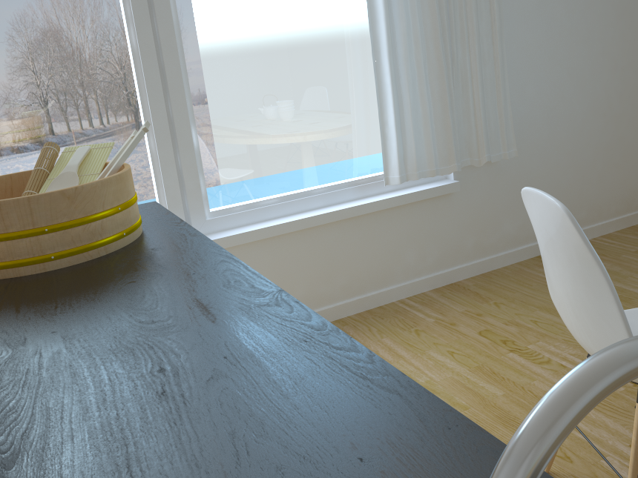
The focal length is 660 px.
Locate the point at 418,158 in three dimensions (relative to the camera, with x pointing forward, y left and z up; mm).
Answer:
(3064, -466, 381)

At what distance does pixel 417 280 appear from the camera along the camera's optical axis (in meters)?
3.35

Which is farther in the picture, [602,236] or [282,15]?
[602,236]

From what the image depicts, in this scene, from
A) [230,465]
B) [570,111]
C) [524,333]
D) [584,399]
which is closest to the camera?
[584,399]

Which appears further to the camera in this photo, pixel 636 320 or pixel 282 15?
pixel 282 15

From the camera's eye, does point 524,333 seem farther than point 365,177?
No

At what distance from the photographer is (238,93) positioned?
2847 mm

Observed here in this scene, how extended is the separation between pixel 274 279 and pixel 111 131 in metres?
0.96

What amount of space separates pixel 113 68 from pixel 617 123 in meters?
2.83

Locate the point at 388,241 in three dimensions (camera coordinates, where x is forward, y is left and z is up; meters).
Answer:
(3.24, -0.34, -0.01)

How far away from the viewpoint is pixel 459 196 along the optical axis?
3.38 meters

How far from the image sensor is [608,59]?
144 inches

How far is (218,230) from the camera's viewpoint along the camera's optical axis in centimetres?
290

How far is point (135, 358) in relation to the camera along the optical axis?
0.78 m

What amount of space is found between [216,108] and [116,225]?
1.66 meters

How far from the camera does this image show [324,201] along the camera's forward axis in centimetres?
310

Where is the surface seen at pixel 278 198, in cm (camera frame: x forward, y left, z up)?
(302, 19, 19)

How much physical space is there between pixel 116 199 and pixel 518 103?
2.68 meters

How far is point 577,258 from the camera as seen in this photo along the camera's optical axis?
1.43 m

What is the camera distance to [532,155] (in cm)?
354

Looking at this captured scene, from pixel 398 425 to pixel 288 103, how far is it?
8.24 feet

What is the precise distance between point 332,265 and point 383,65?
3.16 feet

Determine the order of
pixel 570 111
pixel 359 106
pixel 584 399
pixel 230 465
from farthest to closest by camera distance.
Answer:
1. pixel 570 111
2. pixel 359 106
3. pixel 230 465
4. pixel 584 399
